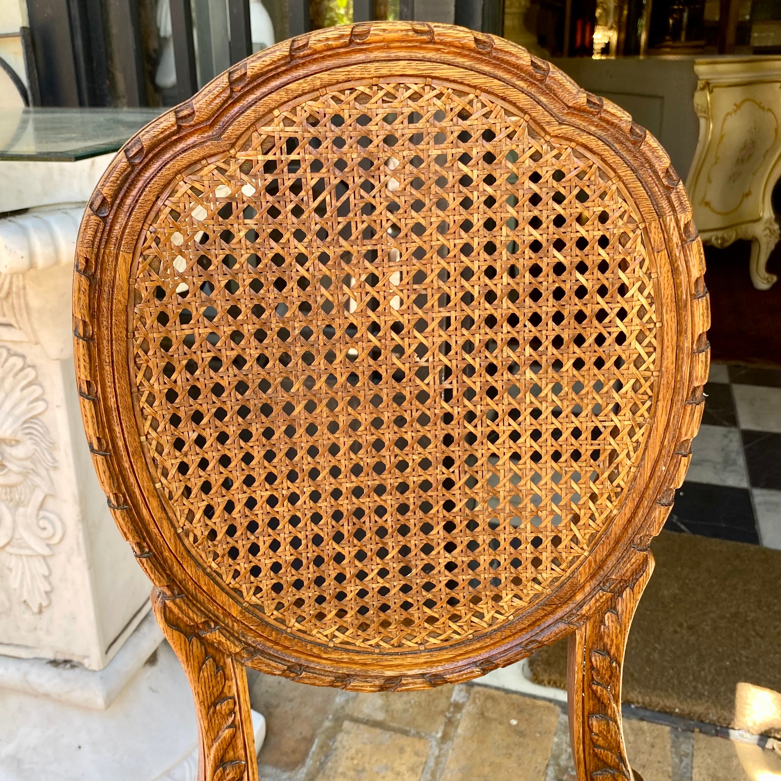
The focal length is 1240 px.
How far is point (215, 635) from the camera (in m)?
0.870
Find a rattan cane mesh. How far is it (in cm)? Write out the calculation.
Pixel: (393, 361)
Edge pixels: (354, 646), (436, 83)
Apparent span = sqrt((436 - 354)^2 + (646 - 83)^2) = 569 px
Actual span: about 40.0 cm
Depth = focal length * actual span / apparent span = 1240 * 40.0 / 569 = 87.2 cm
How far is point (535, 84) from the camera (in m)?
0.829
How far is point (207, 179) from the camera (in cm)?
83.2
